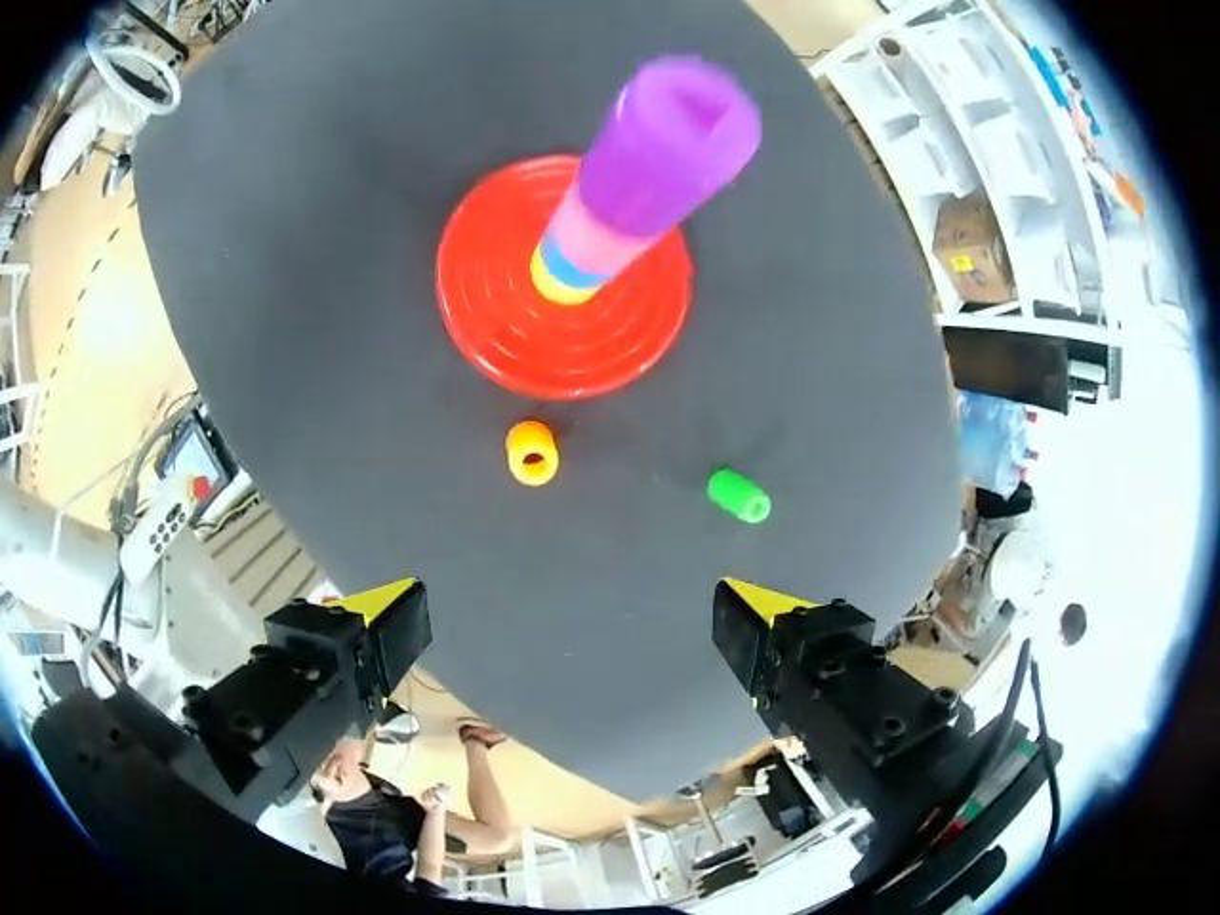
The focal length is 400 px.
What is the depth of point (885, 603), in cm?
41.9
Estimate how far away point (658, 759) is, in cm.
40.0
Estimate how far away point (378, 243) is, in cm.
22.7
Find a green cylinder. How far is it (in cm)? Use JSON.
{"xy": [731, 490], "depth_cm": 28.7}
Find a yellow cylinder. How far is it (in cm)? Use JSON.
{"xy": [530, 447], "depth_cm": 22.7}
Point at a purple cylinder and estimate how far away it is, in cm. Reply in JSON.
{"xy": [679, 134], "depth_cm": 6.1}
